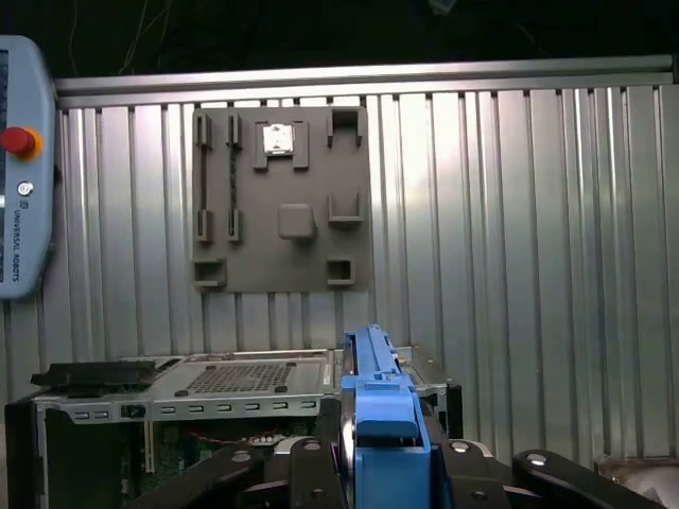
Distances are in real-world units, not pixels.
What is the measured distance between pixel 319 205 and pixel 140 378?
0.262 meters

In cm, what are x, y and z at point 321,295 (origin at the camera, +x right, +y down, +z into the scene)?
(-2.1, 4.2, 50.2)

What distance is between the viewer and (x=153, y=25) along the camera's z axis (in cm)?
132.4

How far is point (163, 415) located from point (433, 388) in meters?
0.213

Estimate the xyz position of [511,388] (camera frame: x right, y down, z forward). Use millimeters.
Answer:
(209, 156, 506)

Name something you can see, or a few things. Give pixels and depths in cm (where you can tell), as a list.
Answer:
- pendant (21, 171): 46.3 cm
- grey plate (281, 203)

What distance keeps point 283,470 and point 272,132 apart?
428 millimetres

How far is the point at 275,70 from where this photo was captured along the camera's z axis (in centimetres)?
50.3

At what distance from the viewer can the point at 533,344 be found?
0.507 metres

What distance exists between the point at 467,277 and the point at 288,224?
25.3 centimetres

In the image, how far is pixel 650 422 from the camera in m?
0.508

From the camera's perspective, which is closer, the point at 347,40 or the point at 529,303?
the point at 529,303

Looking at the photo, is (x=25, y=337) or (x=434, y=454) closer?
(x=434, y=454)

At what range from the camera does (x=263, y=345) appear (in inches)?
19.70

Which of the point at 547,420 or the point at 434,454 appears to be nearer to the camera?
the point at 434,454

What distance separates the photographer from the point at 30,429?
32.6cm

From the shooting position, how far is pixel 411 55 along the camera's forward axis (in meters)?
1.336

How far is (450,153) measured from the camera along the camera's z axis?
506mm
